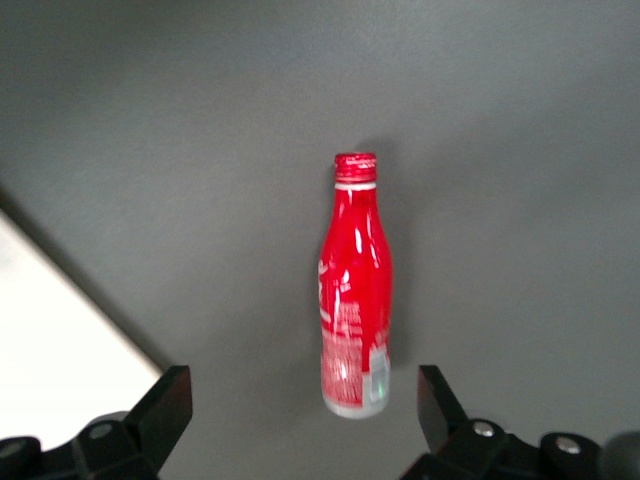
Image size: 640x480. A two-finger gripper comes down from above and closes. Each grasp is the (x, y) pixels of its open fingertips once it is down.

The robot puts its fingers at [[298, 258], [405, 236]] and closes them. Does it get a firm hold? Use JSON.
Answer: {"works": true}

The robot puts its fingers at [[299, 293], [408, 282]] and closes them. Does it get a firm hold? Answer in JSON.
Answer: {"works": true}

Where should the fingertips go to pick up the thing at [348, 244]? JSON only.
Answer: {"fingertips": [[303, 282], [403, 280]]}

